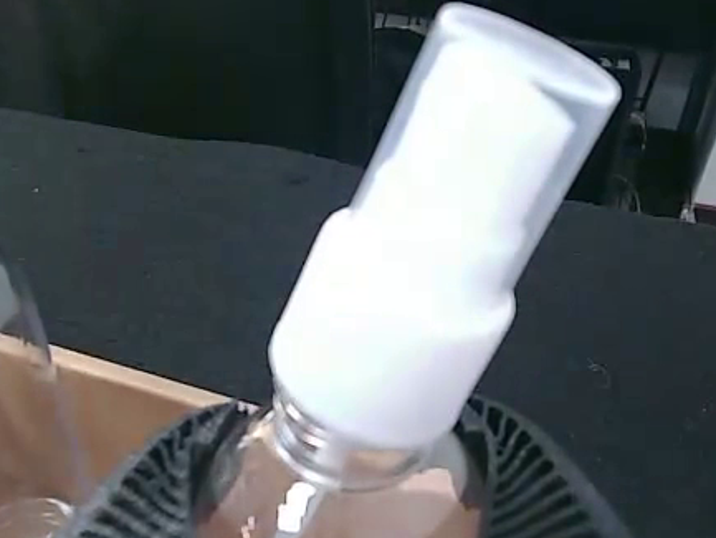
| depth reading for the point at 523,350 | 24.3 cm. |
| estimated 3D distance, the point at 134,269 to the point at 687,81 | 159.6 cm. |
| the point at 594,376 range from camera | 23.3 cm. |
| farther item, the point at 230,65 vs the point at 687,81 | The point at 687,81. |
| closer to viewer the point at 134,269 vs the point at 678,50 | The point at 134,269. |
| camera range to the point at 629,35 | 152.1 cm. |
